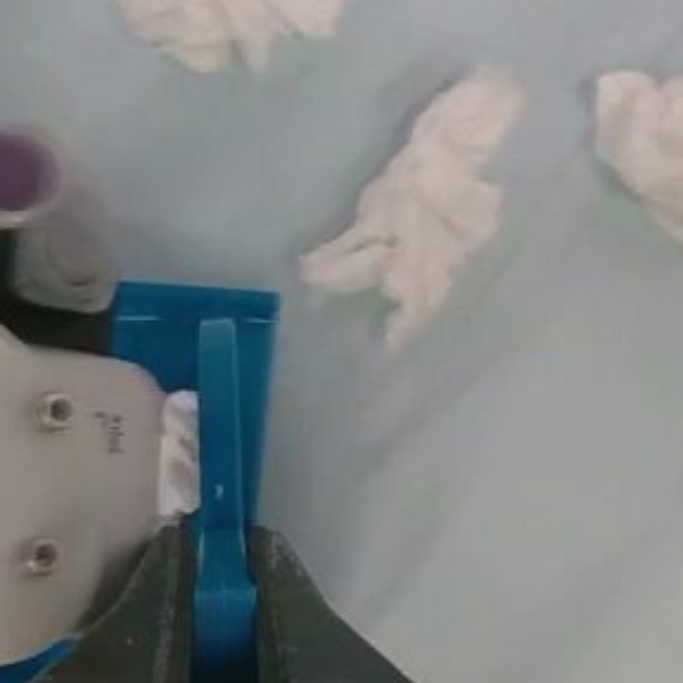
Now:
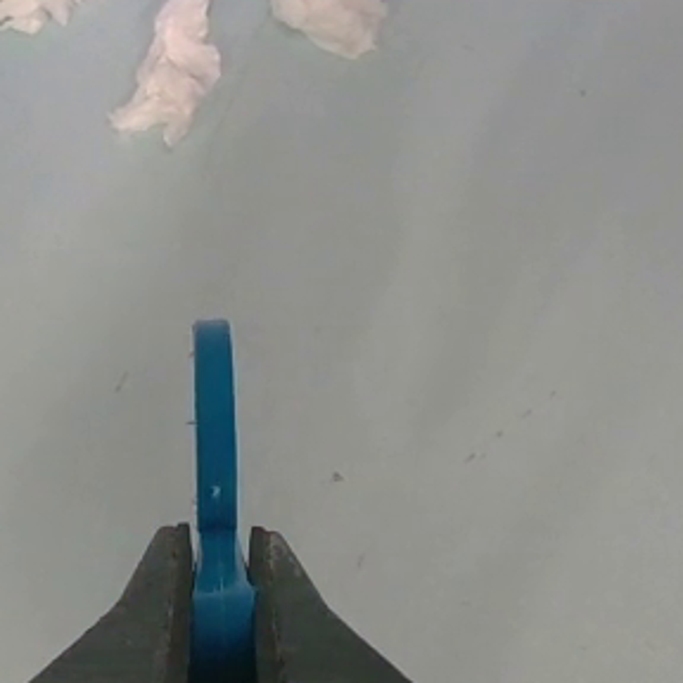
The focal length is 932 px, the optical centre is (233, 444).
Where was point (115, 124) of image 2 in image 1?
[306, 272]
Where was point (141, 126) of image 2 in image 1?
[346, 286]
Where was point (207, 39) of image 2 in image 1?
[486, 171]
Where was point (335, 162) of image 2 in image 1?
[645, 432]
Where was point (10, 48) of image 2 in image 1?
[163, 89]
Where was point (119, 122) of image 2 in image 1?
[314, 270]
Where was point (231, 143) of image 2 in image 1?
[484, 353]
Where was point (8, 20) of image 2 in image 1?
[169, 43]
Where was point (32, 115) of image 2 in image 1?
[175, 215]
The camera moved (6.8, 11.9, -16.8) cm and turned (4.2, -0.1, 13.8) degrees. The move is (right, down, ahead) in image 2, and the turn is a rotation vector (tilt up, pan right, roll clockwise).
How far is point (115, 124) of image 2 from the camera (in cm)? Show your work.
In image 1: (306, 272)
Lens distortion: small
Without the rotation = (306, 272) rotated by (-4.2, 0.1, -13.8) degrees = (272, 329)
Disparity in y = 329 - 124 = 205 px
Pixels from centre = 329 - 444 = -115 px
Depth = (focal length * move down - pixels from centre * move ahead) / disparity = (932 * 11.9 - (-115) * (-16.8)) / 205 = (11090.8 - 1932) / 205 = 9158.8 / 205 = 44.7 cm
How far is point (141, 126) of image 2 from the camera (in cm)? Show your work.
In image 1: (346, 286)
Lens distortion: small
Without the rotation = (346, 286) rotated by (-4.2, 0.1, -13.8) degrees = (314, 333)
Disparity in y = 333 - 126 = 207 px
Pixels from centre = 333 - 444 = -111 px
Depth = (focal length * move down - pixels from centre * move ahead) / disparity = (932 * 11.9 - (-111) * (-16.8)) / 207 = (11090.8 - 1864.8) / 207 = 9226 / 207 = 44.6 cm
